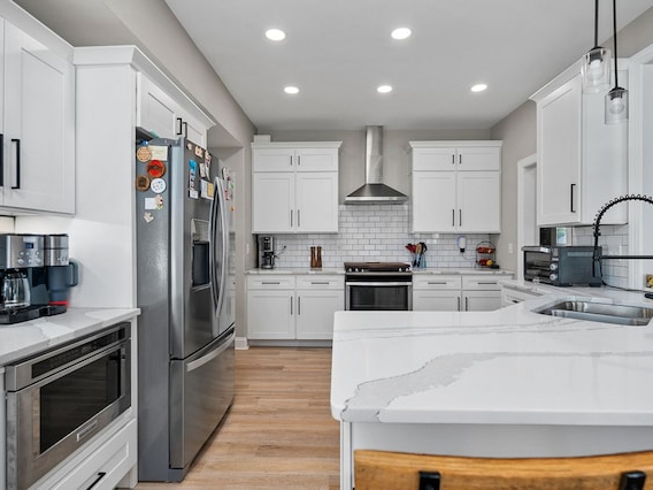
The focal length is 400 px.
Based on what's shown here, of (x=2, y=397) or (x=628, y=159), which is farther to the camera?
(x=628, y=159)

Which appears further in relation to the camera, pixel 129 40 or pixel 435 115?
pixel 435 115

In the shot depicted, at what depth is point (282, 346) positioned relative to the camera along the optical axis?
15.6 feet

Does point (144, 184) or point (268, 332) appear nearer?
point (144, 184)

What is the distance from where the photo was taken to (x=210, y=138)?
4165 millimetres

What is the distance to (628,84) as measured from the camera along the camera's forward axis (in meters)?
2.70

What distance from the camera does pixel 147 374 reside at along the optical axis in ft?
6.74

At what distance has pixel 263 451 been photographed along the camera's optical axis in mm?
2355

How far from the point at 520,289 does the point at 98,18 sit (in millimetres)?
3334

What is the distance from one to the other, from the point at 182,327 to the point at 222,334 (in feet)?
1.91

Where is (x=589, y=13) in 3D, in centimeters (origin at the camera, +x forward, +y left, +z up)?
(259, -169, 149)

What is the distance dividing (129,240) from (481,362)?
1744mm

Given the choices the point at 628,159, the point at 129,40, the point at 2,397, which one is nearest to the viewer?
the point at 2,397

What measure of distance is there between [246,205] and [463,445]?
4.20 metres

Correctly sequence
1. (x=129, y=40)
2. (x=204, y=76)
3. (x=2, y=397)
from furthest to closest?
(x=204, y=76)
(x=129, y=40)
(x=2, y=397)

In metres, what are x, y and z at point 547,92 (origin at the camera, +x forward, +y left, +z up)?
(3.20, -1.76, 1.21)

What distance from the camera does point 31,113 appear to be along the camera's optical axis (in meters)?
1.76

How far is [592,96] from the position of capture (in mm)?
2775

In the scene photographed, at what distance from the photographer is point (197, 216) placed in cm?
223

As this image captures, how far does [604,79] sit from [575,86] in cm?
134

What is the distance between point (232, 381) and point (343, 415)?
95.4 inches

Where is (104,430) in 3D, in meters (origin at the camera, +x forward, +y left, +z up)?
(1.72, 0.96, -0.80)

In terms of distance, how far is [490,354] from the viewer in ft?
3.63
